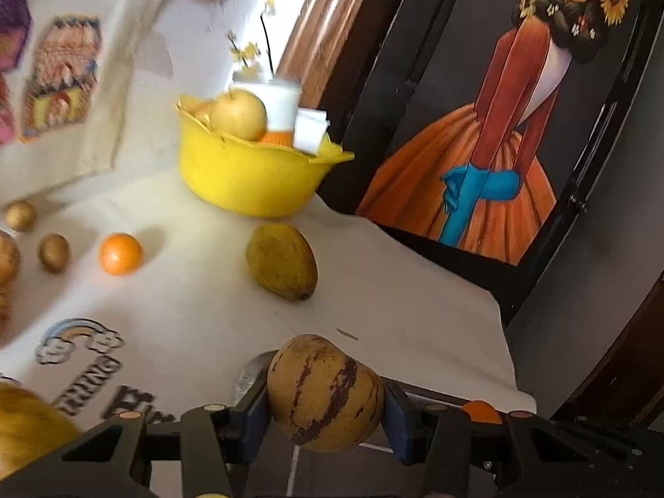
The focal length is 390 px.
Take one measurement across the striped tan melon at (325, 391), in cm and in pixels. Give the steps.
True size ≈ 3.5 cm
Edge pixels: (292, 440), (349, 357)
Size in the image = √((349 − 292)² + (440 − 357)²) = 101 px
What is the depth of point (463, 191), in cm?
85.5
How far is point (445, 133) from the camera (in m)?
0.75
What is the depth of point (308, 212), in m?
0.50
